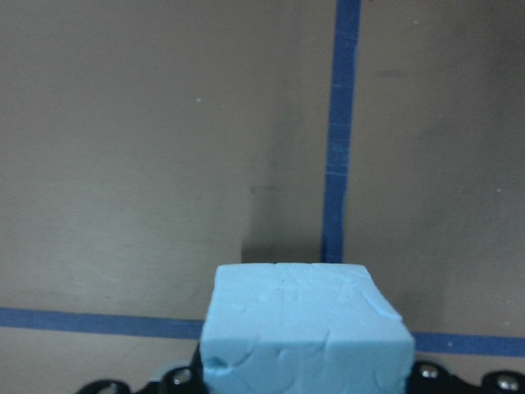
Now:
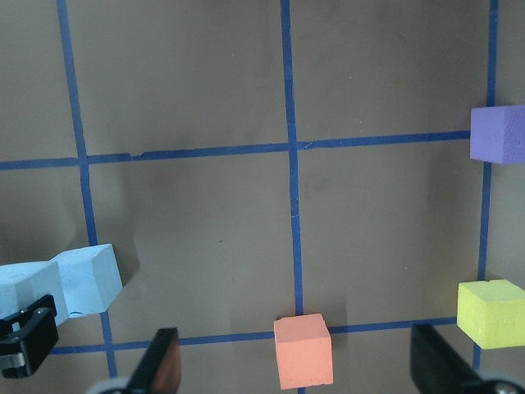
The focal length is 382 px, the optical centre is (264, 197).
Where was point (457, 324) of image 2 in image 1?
out of view
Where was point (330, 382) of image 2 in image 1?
out of view
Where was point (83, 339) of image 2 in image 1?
out of view
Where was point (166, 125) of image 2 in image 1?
[19, 249]
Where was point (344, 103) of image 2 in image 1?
[471, 250]
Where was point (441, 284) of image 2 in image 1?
out of view
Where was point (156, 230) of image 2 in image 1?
out of view
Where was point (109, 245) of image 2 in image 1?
out of view
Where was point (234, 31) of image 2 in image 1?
[208, 36]
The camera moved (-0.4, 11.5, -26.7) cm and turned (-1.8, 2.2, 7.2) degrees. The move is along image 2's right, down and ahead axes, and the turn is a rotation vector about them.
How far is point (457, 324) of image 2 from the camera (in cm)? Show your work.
Match in image 1: out of view, so can't triangulate
Depth by eye ≈ 50.1 cm
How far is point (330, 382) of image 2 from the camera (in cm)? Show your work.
Match in image 1: out of view, so can't triangulate
Depth by eye ≈ 44.1 cm
